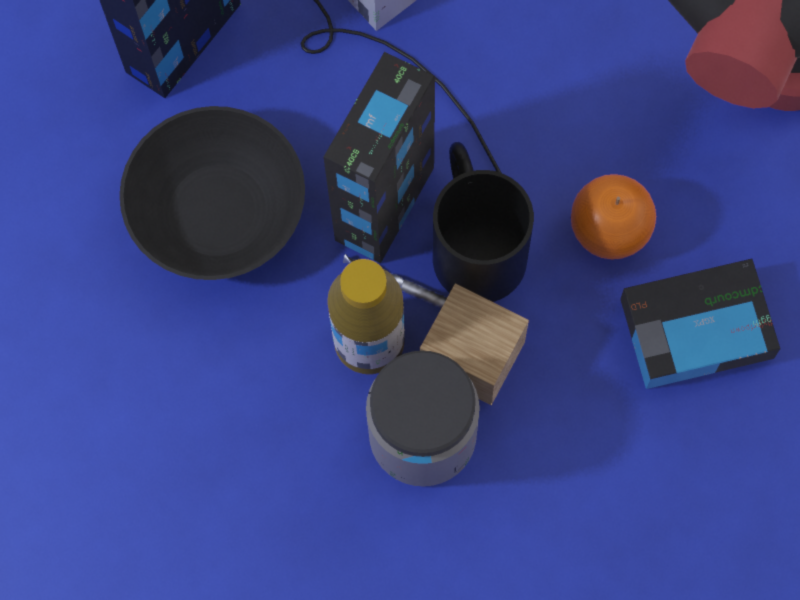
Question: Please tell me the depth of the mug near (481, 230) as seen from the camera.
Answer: 1.4 meters.

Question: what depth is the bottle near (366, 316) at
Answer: 1.3 meters.

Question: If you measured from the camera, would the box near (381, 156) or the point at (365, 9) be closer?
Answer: The box near (381, 156).

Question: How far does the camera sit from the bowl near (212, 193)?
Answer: 1.4 meters.

